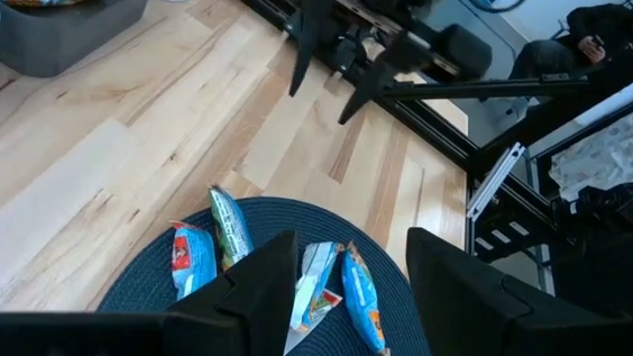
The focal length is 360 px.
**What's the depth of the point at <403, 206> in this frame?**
54.0 cm

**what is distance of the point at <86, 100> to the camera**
36.9 cm

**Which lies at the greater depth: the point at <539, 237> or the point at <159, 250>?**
the point at <539, 237>

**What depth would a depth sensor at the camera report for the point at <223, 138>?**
43.4 cm

